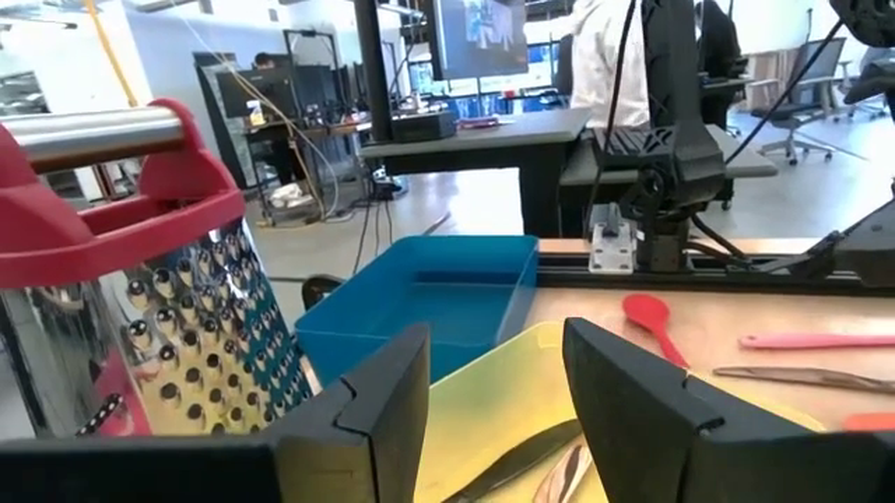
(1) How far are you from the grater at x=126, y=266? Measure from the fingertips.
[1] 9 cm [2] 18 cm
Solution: 2
